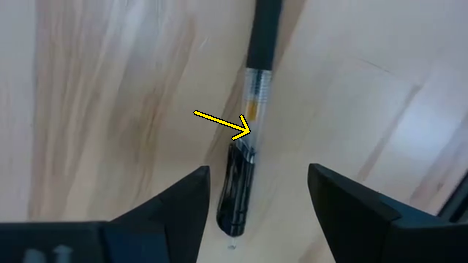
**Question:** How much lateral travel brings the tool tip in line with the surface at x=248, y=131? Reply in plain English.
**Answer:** Looks like 0.4 cm left.

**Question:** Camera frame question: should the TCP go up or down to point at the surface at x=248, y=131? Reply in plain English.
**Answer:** Looks like up.

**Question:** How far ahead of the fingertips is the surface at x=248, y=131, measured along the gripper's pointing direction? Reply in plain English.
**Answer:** Something like 1.1 cm.

